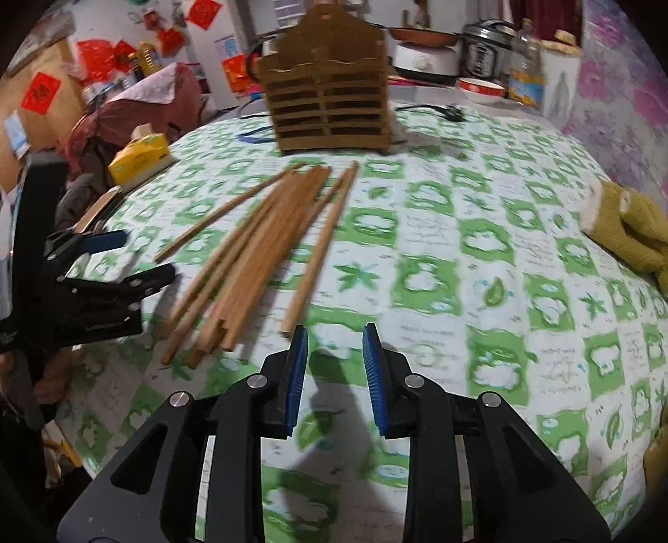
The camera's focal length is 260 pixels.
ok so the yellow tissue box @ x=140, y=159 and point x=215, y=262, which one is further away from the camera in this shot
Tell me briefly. Farther: the yellow tissue box @ x=140, y=159
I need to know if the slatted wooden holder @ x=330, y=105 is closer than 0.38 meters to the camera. yes
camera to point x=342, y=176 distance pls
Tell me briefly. That's 0.244 meters.
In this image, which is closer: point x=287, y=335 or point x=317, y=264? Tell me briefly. Point x=287, y=335 sits closer.
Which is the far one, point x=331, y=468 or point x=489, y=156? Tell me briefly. The farther one is point x=489, y=156.
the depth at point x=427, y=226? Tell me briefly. Roughly 0.183 meters from the viewpoint.
